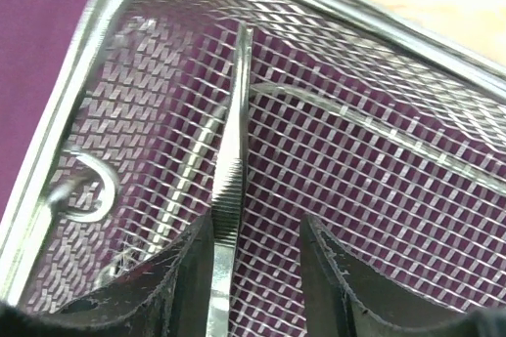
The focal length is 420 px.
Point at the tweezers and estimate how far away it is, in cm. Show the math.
Location: (232, 158)
Edge pixels: (211, 199), (242, 202)
Apparent span = sqrt((242 - 211)^2 + (202 - 199)^2) = 31 px
Actual span: about 1.1 cm
Depth = focal length * actual span / apparent span = 420 * 1.1 / 31 = 14.9 cm
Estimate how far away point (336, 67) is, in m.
0.15
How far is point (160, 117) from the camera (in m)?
0.16
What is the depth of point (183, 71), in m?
0.15
